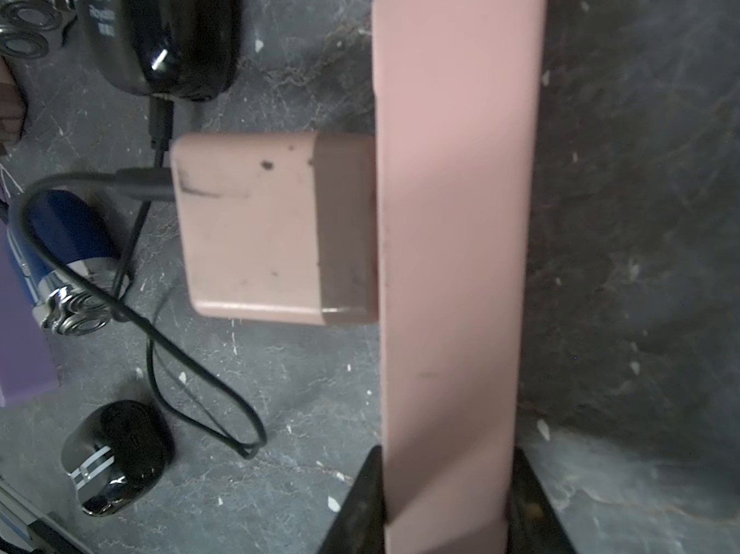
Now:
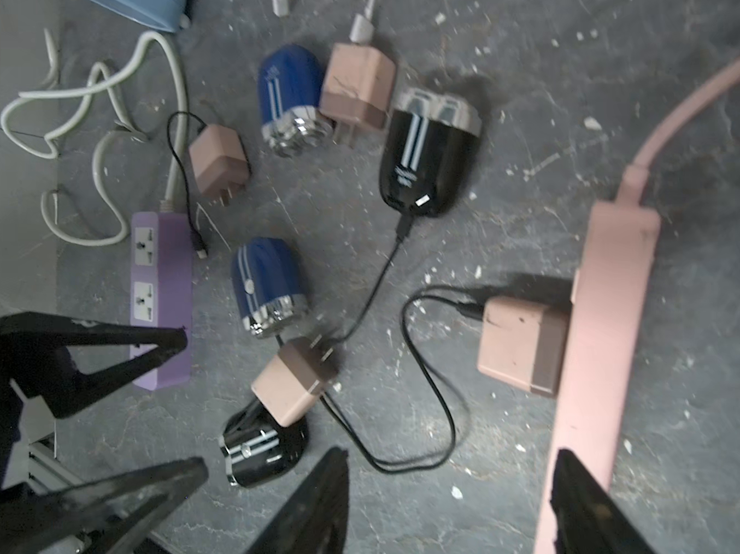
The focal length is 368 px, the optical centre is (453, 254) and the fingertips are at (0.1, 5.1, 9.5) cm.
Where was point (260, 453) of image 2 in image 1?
[100, 474]
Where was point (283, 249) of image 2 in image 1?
[67, 199]
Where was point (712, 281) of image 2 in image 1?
[666, 92]
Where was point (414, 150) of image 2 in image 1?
out of view
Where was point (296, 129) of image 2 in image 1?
out of view
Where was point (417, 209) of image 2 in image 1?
[159, 80]
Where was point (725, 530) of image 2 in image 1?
out of view
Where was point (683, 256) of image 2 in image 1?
[605, 53]
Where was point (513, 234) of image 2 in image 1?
[324, 98]
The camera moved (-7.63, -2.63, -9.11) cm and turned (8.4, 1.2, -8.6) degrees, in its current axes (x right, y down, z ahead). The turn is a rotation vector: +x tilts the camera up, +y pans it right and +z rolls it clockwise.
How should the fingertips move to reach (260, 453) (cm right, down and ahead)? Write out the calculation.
In image 1: (100, 474)
Lens distortion: small
With the camera's turn undone = (100, 474) rotated by (-8.4, -1.2, 8.6) degrees = (12, 495)
Parallax in x = 12 - 260 = -248 px
Pixels from centre = 12 - 453 = -441 px
Depth = (focal length * move right - pixels from centre * move ahead) / parallax = (368 * (-7.63) - (-441) * (-9.11)) / (-248) = (-2807.84 - 4017.51) / (-248) = -6825.35 / (-248) = 27.5 cm
Right of the camera ≈ -14.4 cm
Down from the camera ≈ 13.9 cm
Offset = (right, down, depth) - fingertips = (-14.4, 13.9, 27.5) - (0.1, 5.1, 9.5) = (-14.5, 8.8, 18.0) cm
Between the fingers? no
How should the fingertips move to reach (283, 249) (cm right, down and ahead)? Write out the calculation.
In image 1: (67, 199)
Lens distortion: small
With the camera's turn undone = (67, 199) rotated by (-8.4, -1.2, 8.6) degrees = (68, 195)
Parallax in x = 68 - 283 = -215 px
Pixels from centre = 68 - 453 = -385 px
Depth = (focal length * move right - pixels from centre * move ahead) / parallax = (368 * (-7.63) - (-385) * (-9.11)) / (-215) = (-2807.84 - 3507.35) / (-215) = -6315.19 / (-215) = 29.4 cm
Right of the camera = (x - centre x) * depth / focal length = (283 - 453) * 29.4 / 368 = -13.6 cm
Down from the camera = (y - centre y) * depth / focal length = (249 - 254) * 29.4 / 368 = -0.4 cm
Offset = (right, down, depth) - fingertips = (-13.6, -0.4, 29.4) - (0.1, 5.1, 9.5) = (-13.7, -5.5, 19.9) cm
Between the fingers? no
